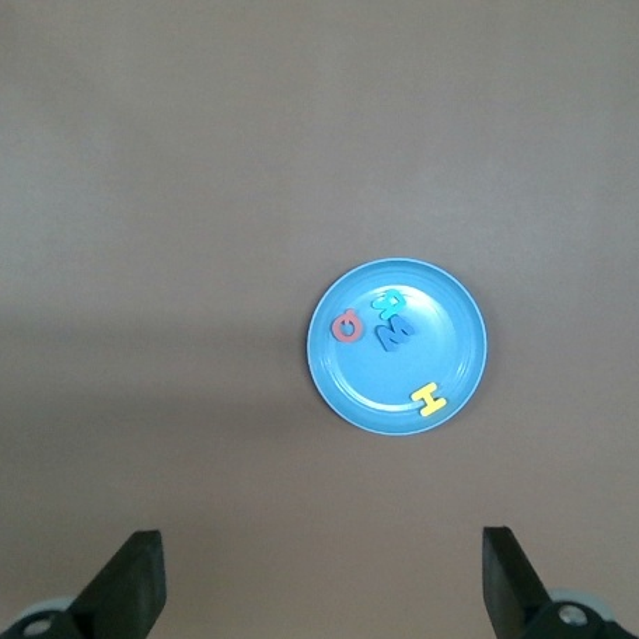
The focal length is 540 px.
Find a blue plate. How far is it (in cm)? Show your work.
Pixel: (395, 332)
Edges: (307, 346), (485, 346)
Size in the image = 485 − 307 = 178 px
True size ≈ 19.6 cm
Distance from the camera = focal length × true size ÷ size in the image = 540 × 19.6 ÷ 178 = 59.5 cm
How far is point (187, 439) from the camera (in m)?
0.633
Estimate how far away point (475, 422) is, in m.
0.626
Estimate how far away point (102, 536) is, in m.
0.648
